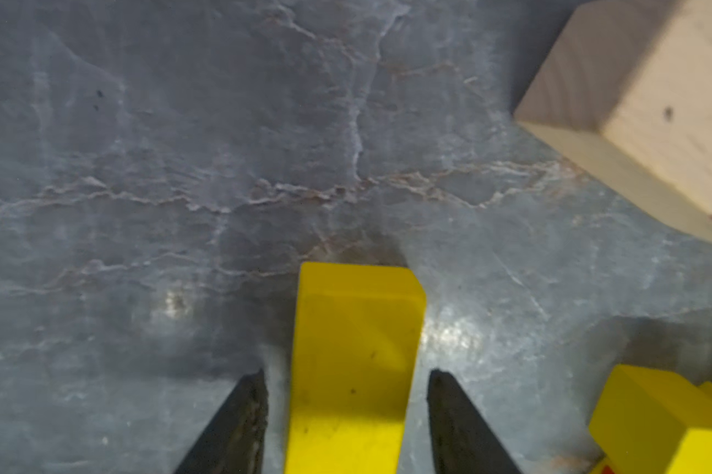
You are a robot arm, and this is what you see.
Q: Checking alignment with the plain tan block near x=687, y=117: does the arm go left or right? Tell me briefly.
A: Right, that's it.
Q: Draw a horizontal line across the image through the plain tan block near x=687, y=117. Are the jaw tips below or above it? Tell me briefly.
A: The jaw tips appear below the plain tan block near x=687, y=117 in the image.
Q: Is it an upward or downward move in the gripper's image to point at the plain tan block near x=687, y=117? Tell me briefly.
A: The answer is up.
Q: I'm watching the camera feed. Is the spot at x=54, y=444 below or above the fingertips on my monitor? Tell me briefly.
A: In the 2D image, the spot at x=54, y=444 is below the fingertips.
